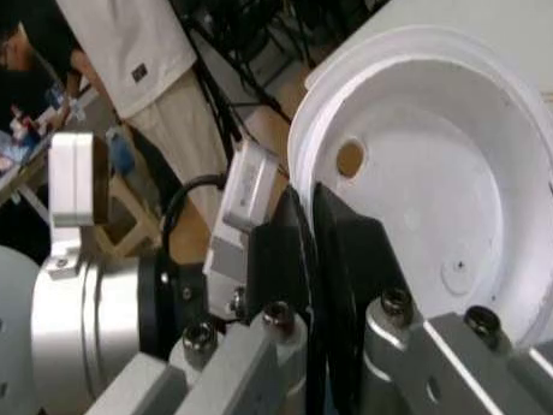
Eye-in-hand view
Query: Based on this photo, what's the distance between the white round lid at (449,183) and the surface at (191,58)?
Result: 113.4 centimetres
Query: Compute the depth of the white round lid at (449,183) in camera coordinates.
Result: 15.7 centimetres
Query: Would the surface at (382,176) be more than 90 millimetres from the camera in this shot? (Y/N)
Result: Y
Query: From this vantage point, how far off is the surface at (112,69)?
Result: 114.4 centimetres
